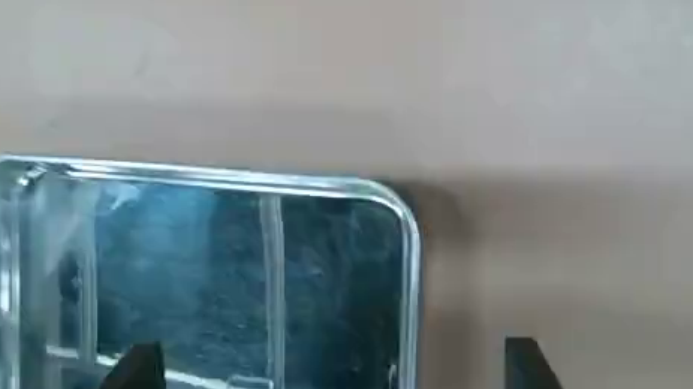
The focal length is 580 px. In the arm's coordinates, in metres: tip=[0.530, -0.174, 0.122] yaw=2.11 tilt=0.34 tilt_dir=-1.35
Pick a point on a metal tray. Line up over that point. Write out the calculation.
Metal tray: at (274, 283)
Where the gripper would land: (437, 255)
Gap right in the picture ≈ -0.083 m
Gap up in the picture ≈ -0.019 m
Picture right, in the arm's axes = (cos(yaw), sin(yaw)) = (cos(2.11), sin(2.11)) = (-0.513, 0.858)
Picture up, in the arm's axes = (-sin(yaw), cos(yaw)) = (-0.858, -0.513)
Move = gap right × picture right + gap up × picture up = -0.083 × (-0.513, 0.858) + (-0.019) × (-0.858, -0.513) = (0.059, -0.061) m
New position = tip + move = (0.530, -0.174) + (0.059, -0.061) = (0.589, -0.235) m
Distance to move = √(0.059² + (-0.061)²) = 0.085 m
Already lined up (within 0.02 m)? 0.085 ≥ 0.02, so no
